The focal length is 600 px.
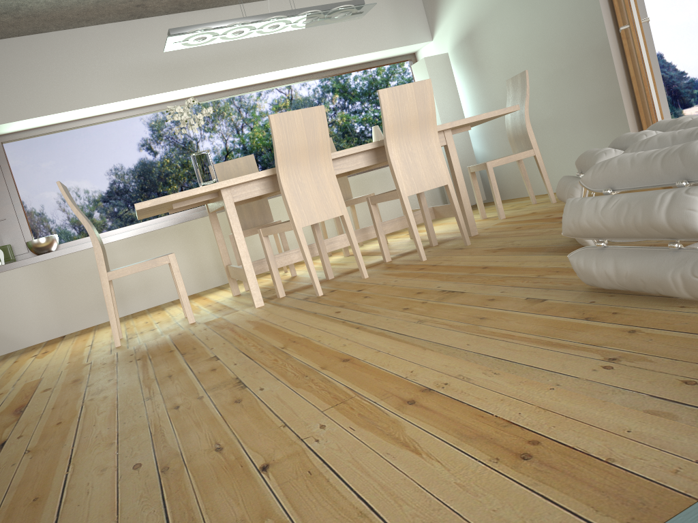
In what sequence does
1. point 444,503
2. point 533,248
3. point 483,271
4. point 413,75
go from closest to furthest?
point 444,503 → point 483,271 → point 533,248 → point 413,75

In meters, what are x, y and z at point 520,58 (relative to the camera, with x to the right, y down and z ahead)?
(1.49, -1.61, 5.26)

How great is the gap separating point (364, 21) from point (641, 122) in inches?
114

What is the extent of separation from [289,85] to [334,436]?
5322mm

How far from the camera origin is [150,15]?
5.27 m

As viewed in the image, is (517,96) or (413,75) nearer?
(517,96)

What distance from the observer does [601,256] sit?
179 cm

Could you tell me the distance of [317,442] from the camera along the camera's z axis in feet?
4.37

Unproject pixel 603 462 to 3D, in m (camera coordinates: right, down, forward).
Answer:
(0.40, 0.34, 0.95)

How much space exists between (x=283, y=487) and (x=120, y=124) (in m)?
5.12

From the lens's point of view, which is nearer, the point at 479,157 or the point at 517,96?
the point at 517,96

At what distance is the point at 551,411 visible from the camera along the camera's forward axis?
117 centimetres

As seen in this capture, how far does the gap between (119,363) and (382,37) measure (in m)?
4.41

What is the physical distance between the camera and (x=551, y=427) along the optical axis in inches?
43.5

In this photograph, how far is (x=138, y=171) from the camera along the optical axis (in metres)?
5.65

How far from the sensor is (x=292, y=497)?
1117 millimetres

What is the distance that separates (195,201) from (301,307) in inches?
39.9

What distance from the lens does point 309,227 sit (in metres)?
5.81

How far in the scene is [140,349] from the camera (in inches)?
128

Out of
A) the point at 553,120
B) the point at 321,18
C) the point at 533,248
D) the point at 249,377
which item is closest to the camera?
the point at 249,377

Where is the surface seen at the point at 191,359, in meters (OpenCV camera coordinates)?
(-0.68, 0.50, 2.60)

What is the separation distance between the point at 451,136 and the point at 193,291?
2.76 m

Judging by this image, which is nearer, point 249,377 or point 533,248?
point 249,377
